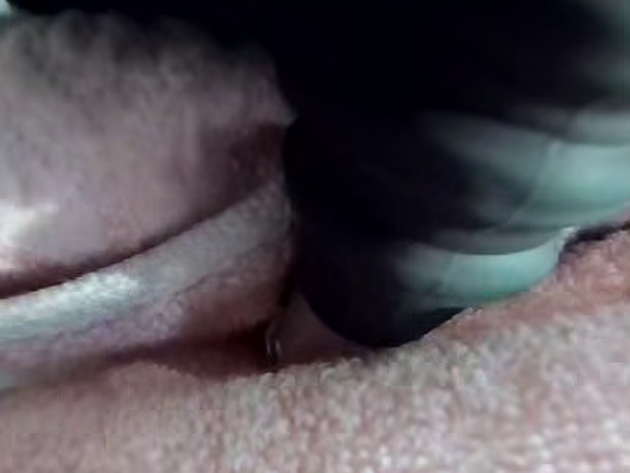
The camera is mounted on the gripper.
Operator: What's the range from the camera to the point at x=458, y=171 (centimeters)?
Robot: 7.2 cm
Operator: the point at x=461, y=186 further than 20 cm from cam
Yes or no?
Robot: no
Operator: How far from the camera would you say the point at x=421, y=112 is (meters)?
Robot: 0.074 m
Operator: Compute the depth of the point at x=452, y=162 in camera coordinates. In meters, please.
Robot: 0.072 m
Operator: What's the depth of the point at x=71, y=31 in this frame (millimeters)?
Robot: 83 mm
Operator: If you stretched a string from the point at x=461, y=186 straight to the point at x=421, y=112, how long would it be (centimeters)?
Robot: 1.4 cm
